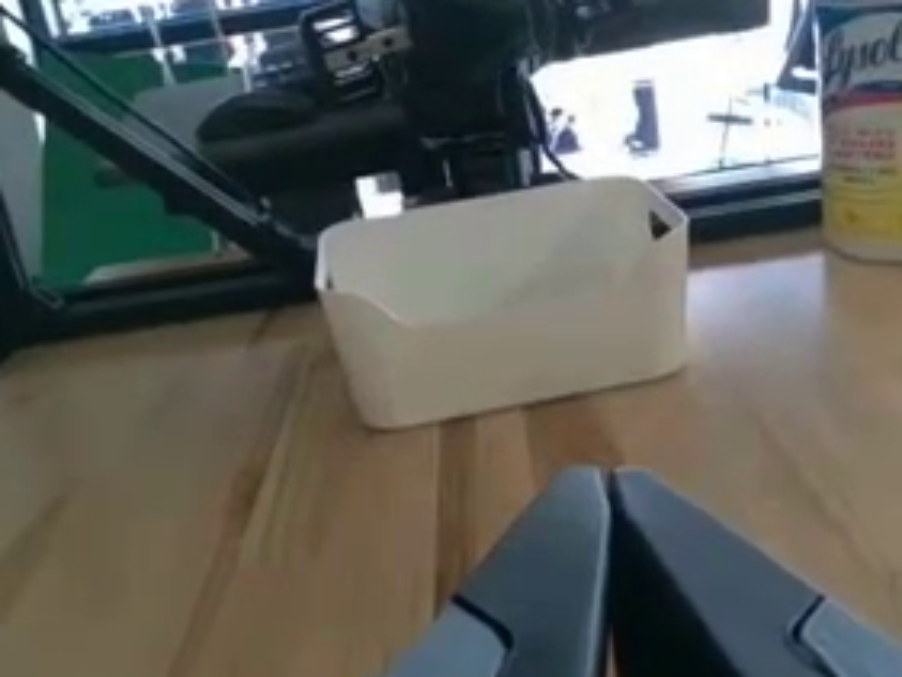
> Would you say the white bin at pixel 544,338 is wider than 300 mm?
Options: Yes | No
No
